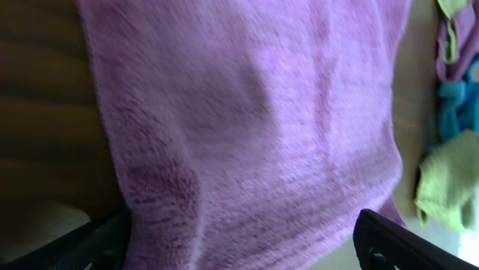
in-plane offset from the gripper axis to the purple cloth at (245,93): right: 0.3 centimeters, up: 3.5 centimeters
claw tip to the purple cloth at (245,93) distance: 6.6 centimeters
